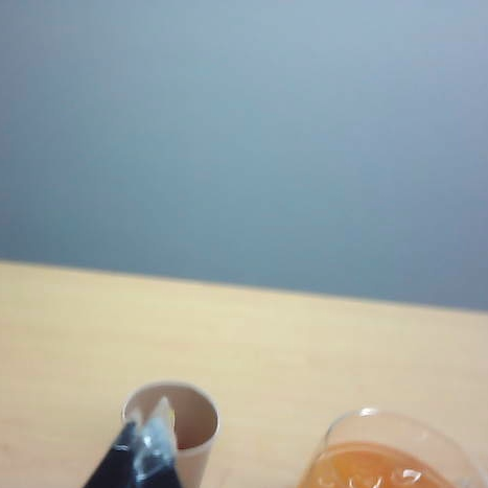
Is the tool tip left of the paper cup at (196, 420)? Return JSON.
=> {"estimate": true}
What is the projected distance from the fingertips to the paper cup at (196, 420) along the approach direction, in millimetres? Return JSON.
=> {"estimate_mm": 205}
